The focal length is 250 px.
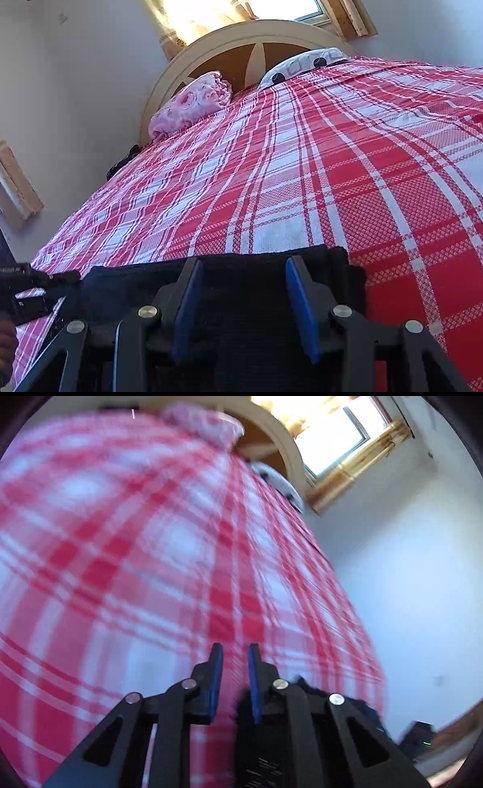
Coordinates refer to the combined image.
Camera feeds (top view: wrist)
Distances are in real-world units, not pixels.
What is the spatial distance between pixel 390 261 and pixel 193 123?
1380mm

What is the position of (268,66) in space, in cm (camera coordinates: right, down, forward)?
(19.9, -95.5, 165.9)

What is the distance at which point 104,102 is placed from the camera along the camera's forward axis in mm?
1935

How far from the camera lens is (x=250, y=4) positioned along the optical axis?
1472 mm

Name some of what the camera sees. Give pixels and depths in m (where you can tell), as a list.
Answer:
- folded black pants (259, 277)
- headboard (240, 53): 1.626 m
- bed (381, 171): 0.171 m
- white pillow (304, 66): 1.296 m
- pink pillow (191, 104): 1.371 m

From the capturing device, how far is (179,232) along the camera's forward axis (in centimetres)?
26.2

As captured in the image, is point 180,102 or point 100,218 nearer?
point 100,218

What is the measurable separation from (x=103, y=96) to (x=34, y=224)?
4.185 feet

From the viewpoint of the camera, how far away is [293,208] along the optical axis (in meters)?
0.192

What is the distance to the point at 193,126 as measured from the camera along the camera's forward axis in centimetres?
129.0

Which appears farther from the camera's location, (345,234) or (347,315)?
(345,234)

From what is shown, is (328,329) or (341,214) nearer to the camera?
(328,329)

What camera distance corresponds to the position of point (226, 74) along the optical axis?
1721 millimetres

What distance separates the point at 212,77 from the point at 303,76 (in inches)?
21.48

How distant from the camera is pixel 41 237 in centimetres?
136.0

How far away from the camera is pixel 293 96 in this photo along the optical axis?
2.642 ft

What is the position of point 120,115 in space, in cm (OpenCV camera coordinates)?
(-109.0, -72.8, 198.3)

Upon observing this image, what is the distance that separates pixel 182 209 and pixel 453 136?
0.335 meters
